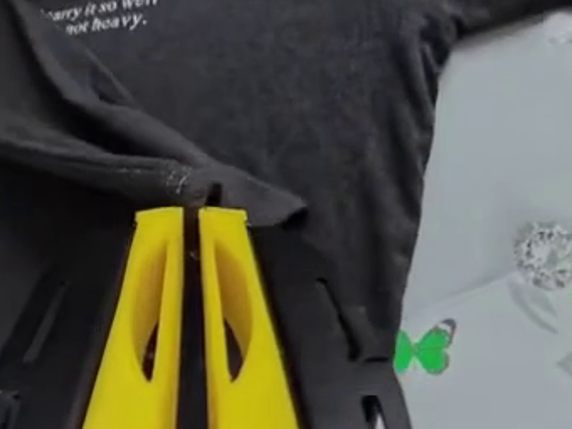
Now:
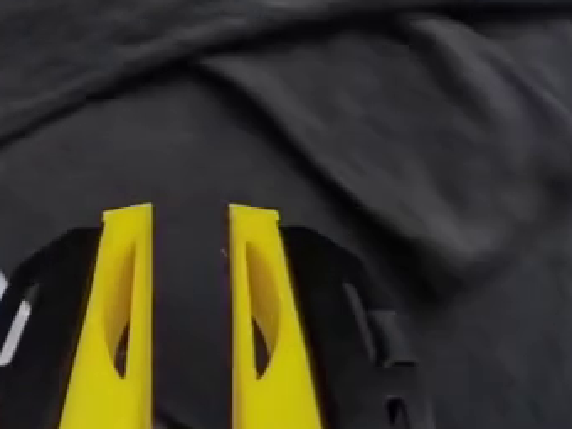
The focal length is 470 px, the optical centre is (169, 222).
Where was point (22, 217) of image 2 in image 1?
out of view
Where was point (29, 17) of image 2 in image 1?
out of view
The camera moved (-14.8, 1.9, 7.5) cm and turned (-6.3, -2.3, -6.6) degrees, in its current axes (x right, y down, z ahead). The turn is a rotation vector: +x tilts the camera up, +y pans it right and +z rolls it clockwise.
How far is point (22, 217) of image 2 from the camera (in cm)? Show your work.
Same point in image 1: out of view, so can't triangulate
Depth ≈ 34.1 cm
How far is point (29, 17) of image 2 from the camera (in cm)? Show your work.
Same point in image 1: out of view, so can't triangulate
Depth ≈ 38.6 cm
